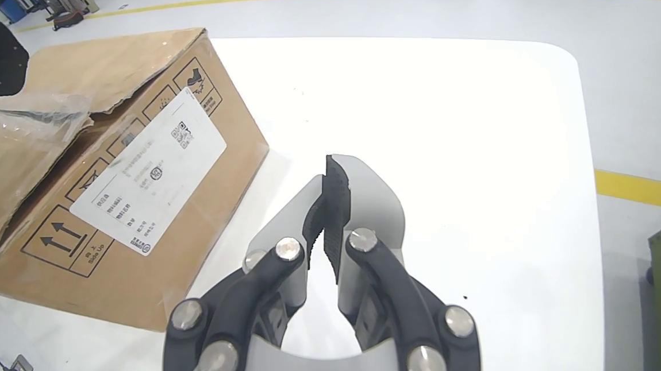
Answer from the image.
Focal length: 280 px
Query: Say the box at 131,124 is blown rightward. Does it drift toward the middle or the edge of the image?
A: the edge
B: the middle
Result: B
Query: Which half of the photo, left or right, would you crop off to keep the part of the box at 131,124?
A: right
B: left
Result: A
